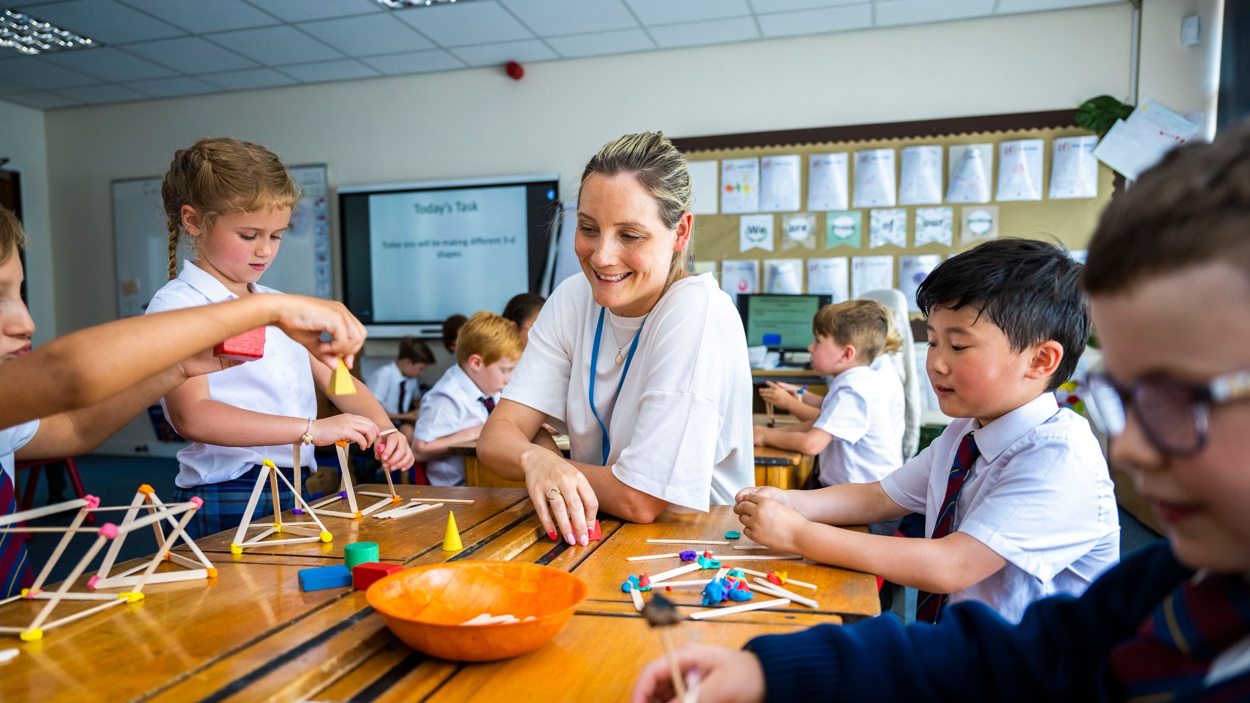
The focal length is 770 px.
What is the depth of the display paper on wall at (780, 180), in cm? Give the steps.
Edge pixels: (779, 155), (779, 211)
Actual size ≈ 38.0 cm
Size in the image = 211 − 155 = 56 px
Distance = focal length × actual size ÷ size in the image = 770 × 38.0 ÷ 56 = 522.5 cm
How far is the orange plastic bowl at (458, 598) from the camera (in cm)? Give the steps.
Edge pixels: (366, 596), (586, 596)
Actual size ≈ 27.2 cm
Size in the image = 586 − 366 = 220 px
Distance = focal length × actual size ÷ size in the image = 770 × 27.2 ÷ 220 = 95.2 cm
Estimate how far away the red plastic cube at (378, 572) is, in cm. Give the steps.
Edge pixels: (355, 588), (399, 565)
Actual size ≈ 7.0 cm
Size in the image = √((399 − 355)² + (588 − 565)²) = 50 px
Distance = focal length × actual size ÷ size in the image = 770 × 7.0 ÷ 50 = 107.8 cm
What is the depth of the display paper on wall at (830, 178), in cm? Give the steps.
Edge pixels: (827, 153), (827, 210)
Actual size ≈ 38.0 cm
Size in the image = 210 − 153 = 57 px
Distance = focal length × actual size ÷ size in the image = 770 × 38.0 ÷ 57 = 513.3 cm
